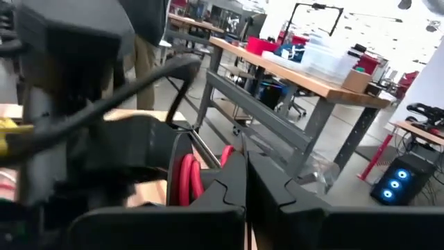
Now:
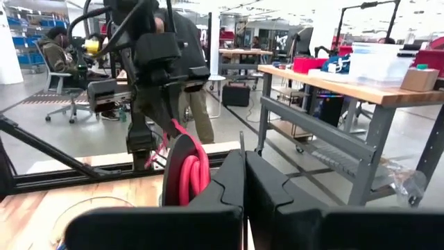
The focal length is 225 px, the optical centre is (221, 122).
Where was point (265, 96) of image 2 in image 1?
[212, 71]
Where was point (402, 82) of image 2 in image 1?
[344, 80]
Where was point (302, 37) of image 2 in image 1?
[255, 22]
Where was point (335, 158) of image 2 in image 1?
[271, 144]
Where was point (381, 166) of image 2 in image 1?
[310, 156]
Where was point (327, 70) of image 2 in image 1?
[280, 55]
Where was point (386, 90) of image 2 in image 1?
[330, 85]
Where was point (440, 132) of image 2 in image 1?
[358, 131]
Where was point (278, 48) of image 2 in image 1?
[228, 29]
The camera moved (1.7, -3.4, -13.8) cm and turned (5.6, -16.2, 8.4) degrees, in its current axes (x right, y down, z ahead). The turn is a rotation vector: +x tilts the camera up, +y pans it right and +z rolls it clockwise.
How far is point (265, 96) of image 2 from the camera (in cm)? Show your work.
Same point in image 1: (212, 71)
Lens distortion: small
With the camera's turn undone = (212, 71) rotated by (-5.6, 16.2, -8.4) degrees = (270, 90)
Disparity in y = 90 - 96 = -6 px, too small to triangulate
Estimated depth ≈ 222.0 cm
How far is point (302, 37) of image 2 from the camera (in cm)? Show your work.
Same point in image 1: (255, 22)
Lens distortion: small
With the camera's turn undone = (255, 22) rotated by (-5.6, 16.2, -8.4) degrees = (307, 32)
Disparity in x = 307 - 302 = 5 px, too small to triangulate
Estimated depth ≈ 360.4 cm
